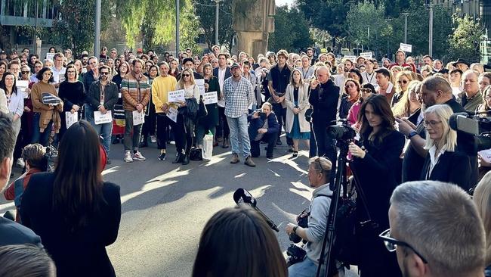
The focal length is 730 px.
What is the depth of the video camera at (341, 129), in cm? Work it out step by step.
Edge pixels: (327, 132), (355, 132)
True size ~ 21.3 cm
Apparent size = 355 - 327 = 28 px
Depth = focal length * true size / apparent size = 730 * 21.3 / 28 = 555.3 cm
